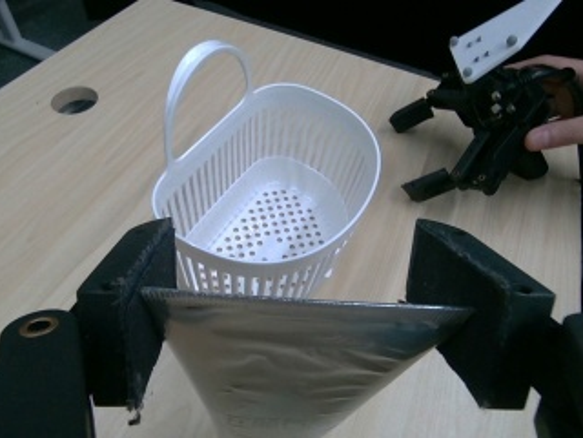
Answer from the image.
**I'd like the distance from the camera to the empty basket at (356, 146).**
28.9 cm.

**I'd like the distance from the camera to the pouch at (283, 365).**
7.6 cm.

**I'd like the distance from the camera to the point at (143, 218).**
33.2 cm.

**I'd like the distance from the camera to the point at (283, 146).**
33.9 cm.

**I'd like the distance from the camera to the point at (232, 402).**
8.8 cm.

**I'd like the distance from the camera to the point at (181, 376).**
26.0 cm.

